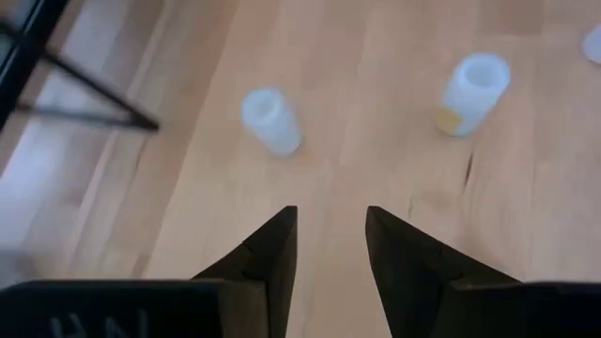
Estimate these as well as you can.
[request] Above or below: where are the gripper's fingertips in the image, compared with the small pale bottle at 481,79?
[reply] Below
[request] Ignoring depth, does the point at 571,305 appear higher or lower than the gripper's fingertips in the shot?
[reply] Lower
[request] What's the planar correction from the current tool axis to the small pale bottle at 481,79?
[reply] Right: 10.0 centimeters / up: 4.6 centimeters
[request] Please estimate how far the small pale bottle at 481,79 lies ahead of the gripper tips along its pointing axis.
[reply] Approximately 9.9 centimeters
